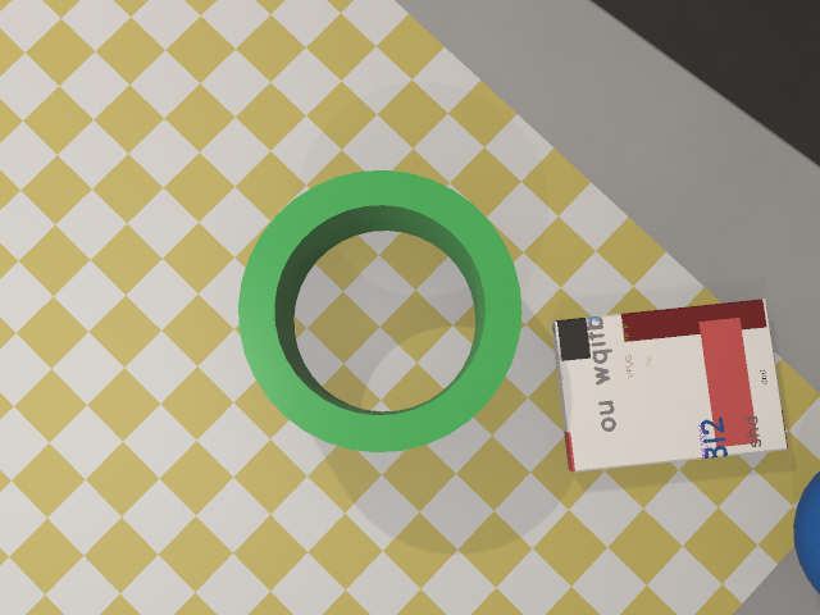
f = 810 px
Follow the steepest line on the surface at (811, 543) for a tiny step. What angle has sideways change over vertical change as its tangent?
Approximately 9 degrees.

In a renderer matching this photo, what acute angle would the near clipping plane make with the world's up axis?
Approximately 84 degrees.

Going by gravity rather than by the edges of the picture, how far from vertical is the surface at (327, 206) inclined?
Approximately 90 degrees.

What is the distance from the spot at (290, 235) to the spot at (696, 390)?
Approximately 172 mm.

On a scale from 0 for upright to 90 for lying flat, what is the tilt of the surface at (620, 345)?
Approximately 90 degrees.

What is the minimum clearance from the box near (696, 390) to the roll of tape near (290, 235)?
Approximately 18 mm.

